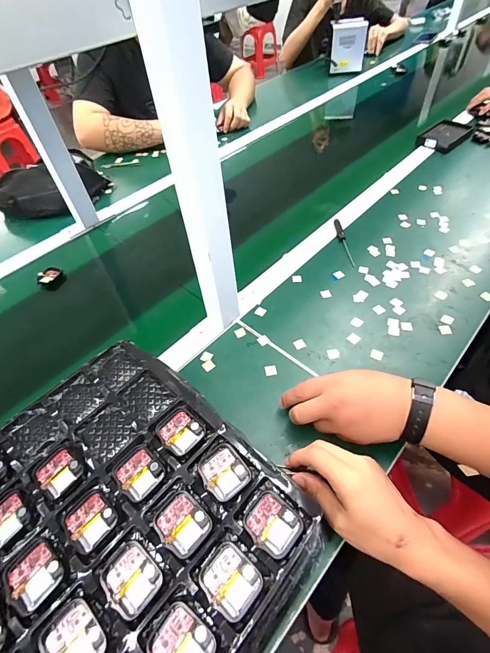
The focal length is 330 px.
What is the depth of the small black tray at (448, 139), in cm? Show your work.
Opposite edges: (416, 145), (472, 128)
True size across the line of sight ≈ 16.2 cm
Apparent size = √((472 − 416)² + (145 − 128)²) = 59 px
Depth = focal length × true size / apparent size = 330 × 16.2 / 59 = 90.6 cm
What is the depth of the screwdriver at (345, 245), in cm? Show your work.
Opposite edges: (335, 218), (352, 267)
True size across the line of sight ≈ 10.1 cm
Apparent size = √((352 − 335)² + (267 − 218)²) = 52 px
Depth = focal length × true size / apparent size = 330 × 10.1 / 52 = 64.1 cm
